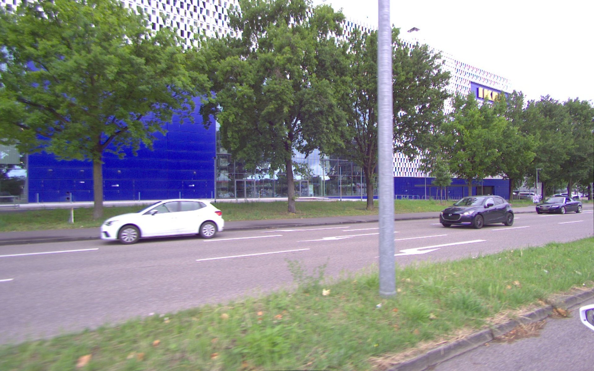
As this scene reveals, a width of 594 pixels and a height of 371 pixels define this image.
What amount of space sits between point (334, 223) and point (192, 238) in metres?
7.26

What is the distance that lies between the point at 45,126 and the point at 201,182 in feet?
61.9

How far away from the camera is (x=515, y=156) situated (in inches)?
1521

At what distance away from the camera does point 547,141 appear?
144ft

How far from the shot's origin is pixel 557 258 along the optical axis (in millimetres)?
5243

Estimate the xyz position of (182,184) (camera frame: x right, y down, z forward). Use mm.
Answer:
(-12927, -397, 33793)

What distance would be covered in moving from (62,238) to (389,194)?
1261 cm

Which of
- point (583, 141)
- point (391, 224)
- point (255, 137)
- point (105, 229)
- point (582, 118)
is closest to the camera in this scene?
point (391, 224)

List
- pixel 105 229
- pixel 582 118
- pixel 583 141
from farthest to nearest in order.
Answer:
pixel 582 118, pixel 583 141, pixel 105 229

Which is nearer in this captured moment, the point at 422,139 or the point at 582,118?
the point at 422,139

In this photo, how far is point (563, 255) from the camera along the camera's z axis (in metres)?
5.78

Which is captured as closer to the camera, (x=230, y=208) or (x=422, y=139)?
(x=230, y=208)

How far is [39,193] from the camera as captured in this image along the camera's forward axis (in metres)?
27.4

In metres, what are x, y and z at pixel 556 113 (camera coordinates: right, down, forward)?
(43.99, -12.26, 52.18)

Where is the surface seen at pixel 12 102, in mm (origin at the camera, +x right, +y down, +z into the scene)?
(-11519, -3295, 12225)

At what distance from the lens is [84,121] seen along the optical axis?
16.3 metres

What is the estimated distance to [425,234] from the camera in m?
10.3

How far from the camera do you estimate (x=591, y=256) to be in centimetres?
541

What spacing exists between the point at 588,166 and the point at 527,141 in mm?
32740

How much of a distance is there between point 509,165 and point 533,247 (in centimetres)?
3997

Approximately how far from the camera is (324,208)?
24230mm

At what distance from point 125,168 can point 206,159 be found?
831 centimetres

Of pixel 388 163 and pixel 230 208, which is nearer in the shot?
pixel 388 163
